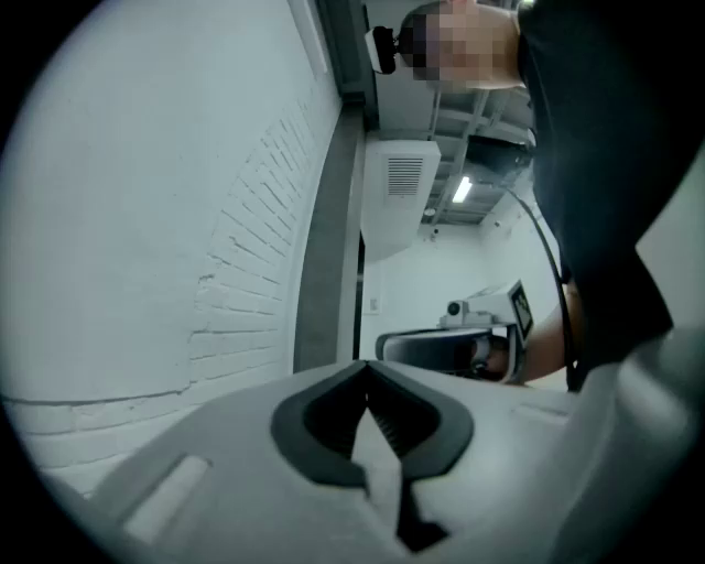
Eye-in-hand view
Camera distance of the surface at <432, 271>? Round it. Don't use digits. three hundred fifty-six centimetres
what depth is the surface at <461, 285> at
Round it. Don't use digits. three hundred thirty-eight centimetres
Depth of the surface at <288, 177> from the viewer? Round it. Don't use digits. sixty-four centimetres
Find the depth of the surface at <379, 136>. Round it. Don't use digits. one hundred fifty-five centimetres
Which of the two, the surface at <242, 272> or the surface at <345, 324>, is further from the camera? the surface at <345, 324>
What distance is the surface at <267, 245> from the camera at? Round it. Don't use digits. fifty-six centimetres
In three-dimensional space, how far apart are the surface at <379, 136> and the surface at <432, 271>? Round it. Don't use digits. two hundred eighty-nine centimetres
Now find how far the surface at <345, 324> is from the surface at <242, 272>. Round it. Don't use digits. fifty-three centimetres
